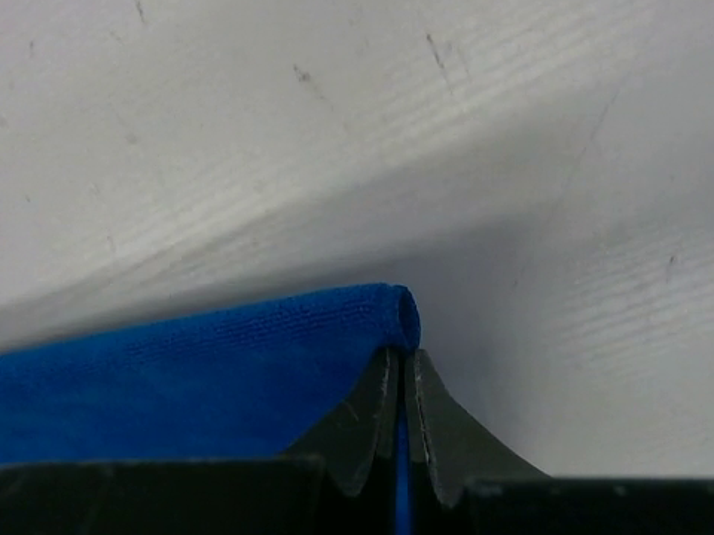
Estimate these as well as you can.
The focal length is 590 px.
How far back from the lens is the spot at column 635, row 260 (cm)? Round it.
18 cm.
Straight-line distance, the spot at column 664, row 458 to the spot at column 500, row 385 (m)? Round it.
That's roughly 0.06 m.
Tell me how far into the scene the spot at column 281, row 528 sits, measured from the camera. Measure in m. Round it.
About 0.03 m.
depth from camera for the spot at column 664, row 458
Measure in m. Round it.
About 0.19 m from the camera.
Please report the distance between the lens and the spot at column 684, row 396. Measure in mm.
Maybe 181 mm.
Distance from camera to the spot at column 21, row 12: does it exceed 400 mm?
No
